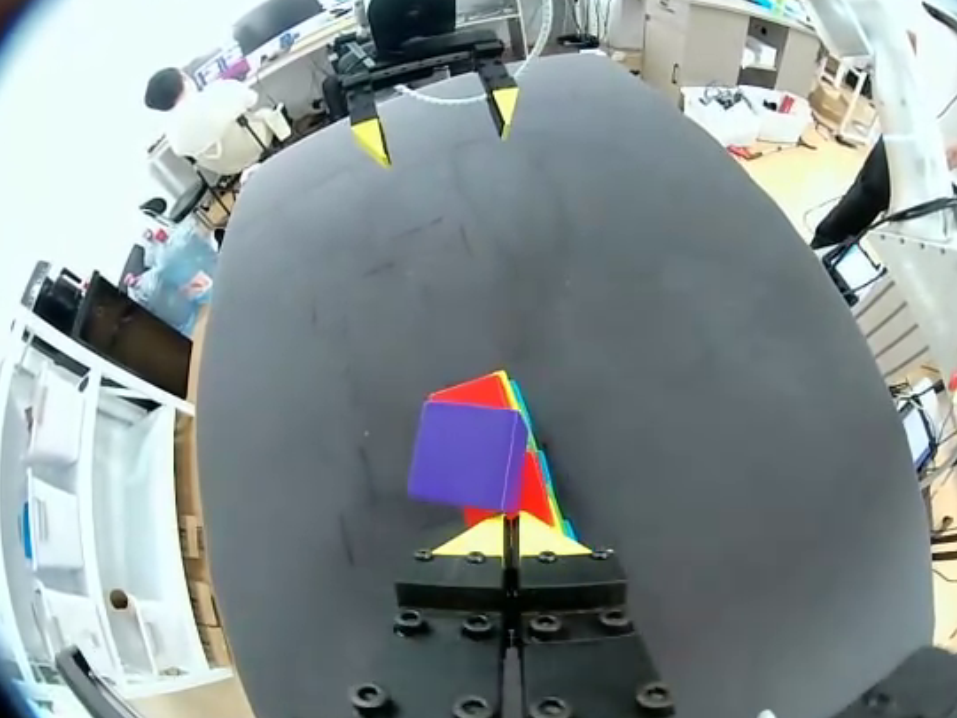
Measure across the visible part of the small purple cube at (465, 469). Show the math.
Physical size ≈ 3.0 cm
Opposite edges: (460, 506), (476, 406)
Size in the image = √((476 - 460)² + (506 - 406)²) = 101 px
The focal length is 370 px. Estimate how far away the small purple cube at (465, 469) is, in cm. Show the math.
Depth = focal length × physical size / size in the image = 370 × 3.0 / 101 = 11.0 cm
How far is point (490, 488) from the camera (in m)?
0.102
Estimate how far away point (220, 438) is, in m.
0.290
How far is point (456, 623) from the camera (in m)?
0.063
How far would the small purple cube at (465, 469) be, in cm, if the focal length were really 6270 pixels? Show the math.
Depth = focal length × physical size / size in the image = 6270 × 3.0 / 101 = 186.2 cm
